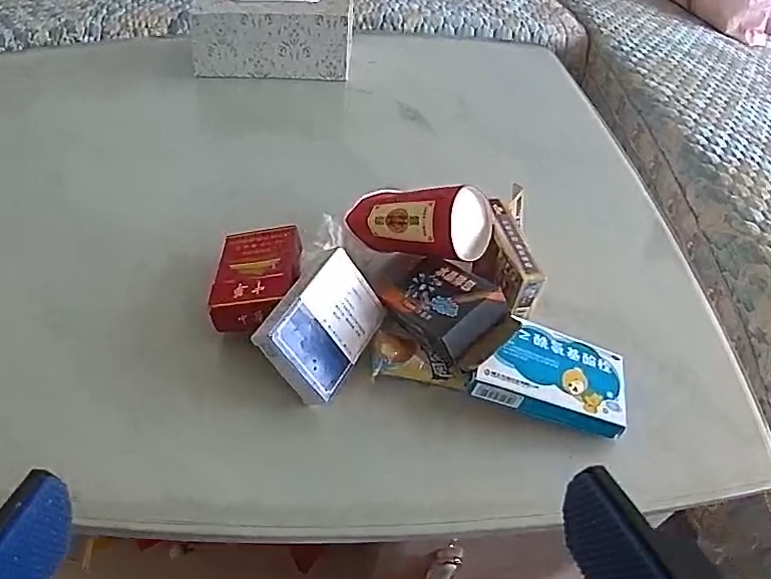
Which one is closer to the lens, the patterned tissue box at pixel column 291, row 33 or the red paper cup at pixel column 447, row 219, in this image? -> red paper cup
open gripper how much for the red paper cup at pixel column 447, row 219, in mm? Just the number. -> 43
Estimate the true distance between the red paper cup at pixel column 447, row 219 and the red cigarette pack at pixel column 258, row 269. In mm, please. Just the number. -> 130
How long is it, the red paper cup at pixel column 447, row 219, in mm? Just the number. -> 102
Depth reading at the red cigarette pack at pixel column 258, row 269, in mm? Just the number. -> 412
